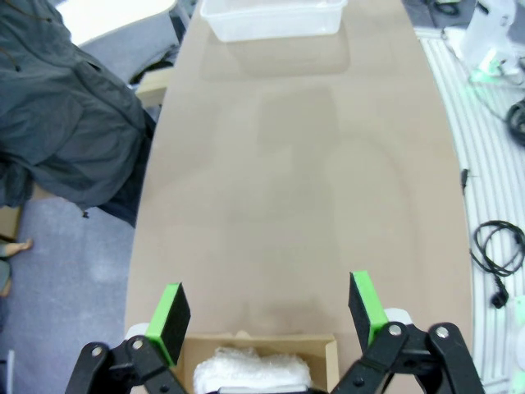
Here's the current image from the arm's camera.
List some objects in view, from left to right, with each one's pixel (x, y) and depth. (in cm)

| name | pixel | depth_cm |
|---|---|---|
| brown cardboard box | [9, 217] | 172.8 |
| dark gray jacket | [70, 127] | 52.6 |
| brown cardboard box | [151, 90] | 154.6 |
| white bubble wrap | [229, 367] | 35.0 |
| clear plastic container | [230, 20] | 56.8 |
| brown cardboard box | [319, 352] | 40.5 |
| black power cable | [499, 299] | 45.7 |

